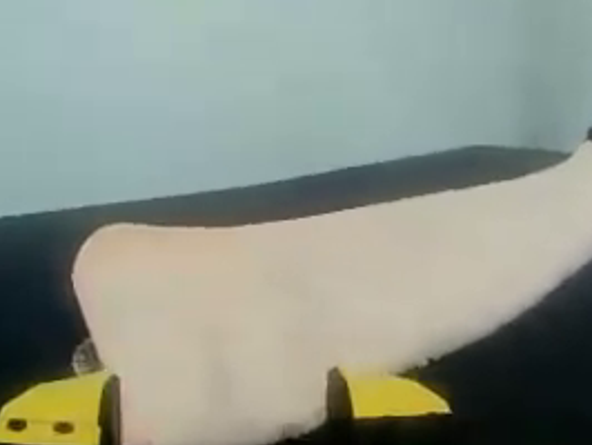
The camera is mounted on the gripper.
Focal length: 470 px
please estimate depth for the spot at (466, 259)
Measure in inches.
about 8.5in

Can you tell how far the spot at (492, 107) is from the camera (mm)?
about 939mm

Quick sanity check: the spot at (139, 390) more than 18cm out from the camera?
no

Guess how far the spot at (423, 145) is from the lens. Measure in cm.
about 81.7cm

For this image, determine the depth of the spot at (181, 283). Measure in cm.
about 19.5cm

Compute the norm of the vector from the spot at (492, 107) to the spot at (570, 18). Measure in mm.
about 584mm

